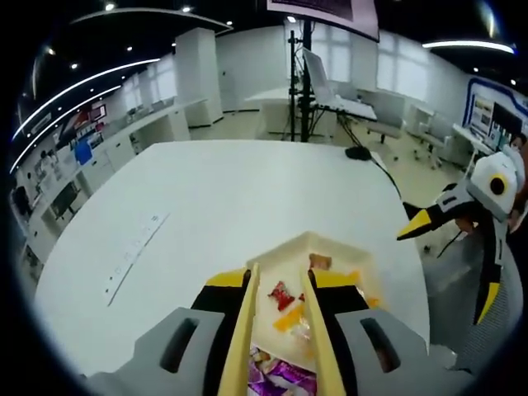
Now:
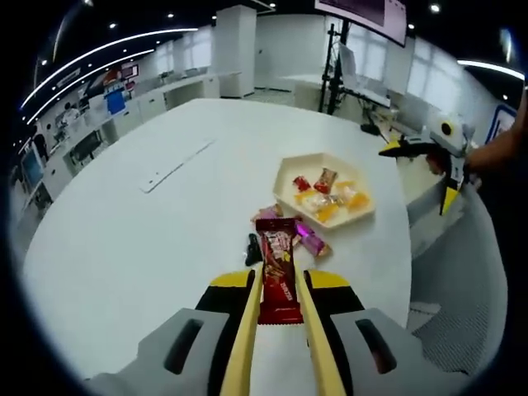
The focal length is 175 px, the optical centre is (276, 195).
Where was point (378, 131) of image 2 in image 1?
[368, 154]
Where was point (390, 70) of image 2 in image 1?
[357, 69]
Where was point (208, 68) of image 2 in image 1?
[174, 98]
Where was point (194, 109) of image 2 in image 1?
[148, 161]
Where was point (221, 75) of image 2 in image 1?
[187, 105]
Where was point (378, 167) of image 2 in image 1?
[382, 220]
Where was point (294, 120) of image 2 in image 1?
[261, 164]
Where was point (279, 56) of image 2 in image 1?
[243, 75]
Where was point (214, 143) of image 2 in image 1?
[164, 226]
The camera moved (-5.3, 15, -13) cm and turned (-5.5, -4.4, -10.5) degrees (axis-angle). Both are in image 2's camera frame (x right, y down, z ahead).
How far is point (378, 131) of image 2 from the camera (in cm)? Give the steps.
In image 1: (368, 154)
Lens distortion: too large to triangulate
Depth by eye: about 62.5 cm
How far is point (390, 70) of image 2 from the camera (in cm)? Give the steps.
In image 1: (357, 69)
Lens distortion: too large to triangulate
Depth by eye: about 267.4 cm
